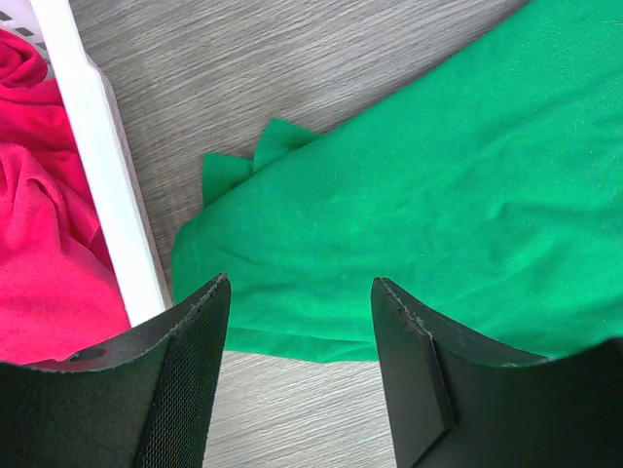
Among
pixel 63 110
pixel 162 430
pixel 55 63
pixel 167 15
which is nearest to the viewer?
pixel 162 430

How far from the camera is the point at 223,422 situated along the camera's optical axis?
0.305 meters

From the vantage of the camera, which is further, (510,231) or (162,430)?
(510,231)

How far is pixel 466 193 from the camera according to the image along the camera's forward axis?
244 millimetres

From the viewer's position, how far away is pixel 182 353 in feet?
0.296

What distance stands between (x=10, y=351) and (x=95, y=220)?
0.076 m

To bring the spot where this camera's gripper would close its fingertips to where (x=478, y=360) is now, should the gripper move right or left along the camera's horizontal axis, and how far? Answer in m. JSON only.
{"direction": "right", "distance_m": 0.033}

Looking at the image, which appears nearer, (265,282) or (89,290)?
(89,290)

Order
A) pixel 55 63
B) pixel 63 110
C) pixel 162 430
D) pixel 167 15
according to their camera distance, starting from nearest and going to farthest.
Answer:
1. pixel 162 430
2. pixel 55 63
3. pixel 63 110
4. pixel 167 15

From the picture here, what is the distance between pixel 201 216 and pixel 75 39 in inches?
4.62

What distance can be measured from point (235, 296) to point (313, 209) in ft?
0.245

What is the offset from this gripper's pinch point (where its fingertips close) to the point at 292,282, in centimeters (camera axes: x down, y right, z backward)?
(1.2, -1.0, -9.9)

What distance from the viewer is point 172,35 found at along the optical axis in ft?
0.790

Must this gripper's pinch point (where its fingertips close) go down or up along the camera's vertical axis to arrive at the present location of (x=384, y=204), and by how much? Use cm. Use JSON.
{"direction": "up", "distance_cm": 3.9}

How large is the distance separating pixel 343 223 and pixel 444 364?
6.93 inches

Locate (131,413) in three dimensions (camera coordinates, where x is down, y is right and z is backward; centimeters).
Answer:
(3.0, -3.1, -6.4)

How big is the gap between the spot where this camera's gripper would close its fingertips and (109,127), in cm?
10.1

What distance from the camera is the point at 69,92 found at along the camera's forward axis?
0.150 m

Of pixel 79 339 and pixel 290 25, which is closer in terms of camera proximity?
pixel 79 339

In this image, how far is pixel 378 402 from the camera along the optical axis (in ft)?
0.980

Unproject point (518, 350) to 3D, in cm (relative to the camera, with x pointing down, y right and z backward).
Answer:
(2.3, 4.2, -7.7)

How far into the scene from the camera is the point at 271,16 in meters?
0.238

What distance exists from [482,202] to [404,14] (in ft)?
0.419

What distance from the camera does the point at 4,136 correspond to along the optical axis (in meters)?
0.189

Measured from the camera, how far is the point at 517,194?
0.791 feet

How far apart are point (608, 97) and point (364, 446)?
305 millimetres

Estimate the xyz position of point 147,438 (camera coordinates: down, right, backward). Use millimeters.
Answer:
(38, -31, -71)
